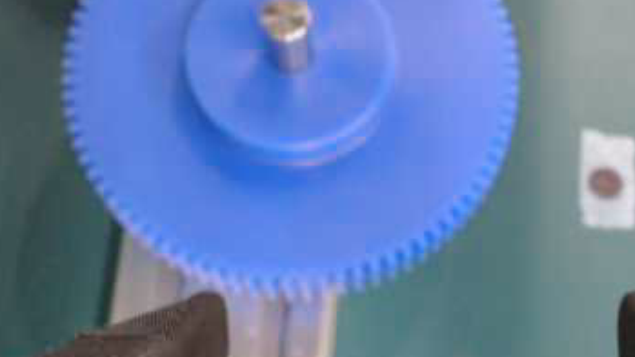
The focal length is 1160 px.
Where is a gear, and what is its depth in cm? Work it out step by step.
Position in the image: (313, 181)
Edge pixels: (64, 88), (517, 88)
Size in the image = 517 - 64 = 453 px
True size ≈ 12.1 cm
Distance from the camera = focal length · true size / size in the image = 1160 · 12.1 / 453 = 31.0 cm
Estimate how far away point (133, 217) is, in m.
0.30
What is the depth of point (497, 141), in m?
0.31
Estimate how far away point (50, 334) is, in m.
0.34
